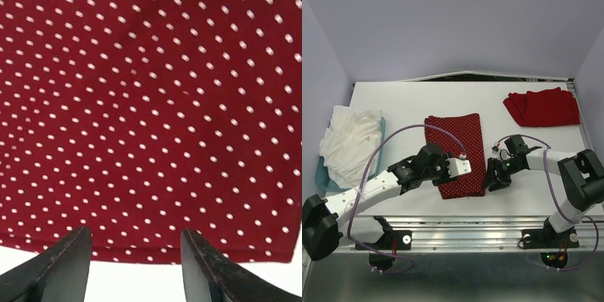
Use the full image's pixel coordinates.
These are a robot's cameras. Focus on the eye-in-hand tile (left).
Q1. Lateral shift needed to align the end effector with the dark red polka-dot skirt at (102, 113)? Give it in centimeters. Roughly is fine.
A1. 3 cm to the left, more or less.

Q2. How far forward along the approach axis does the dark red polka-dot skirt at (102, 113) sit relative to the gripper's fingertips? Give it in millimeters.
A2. 124 mm ahead.

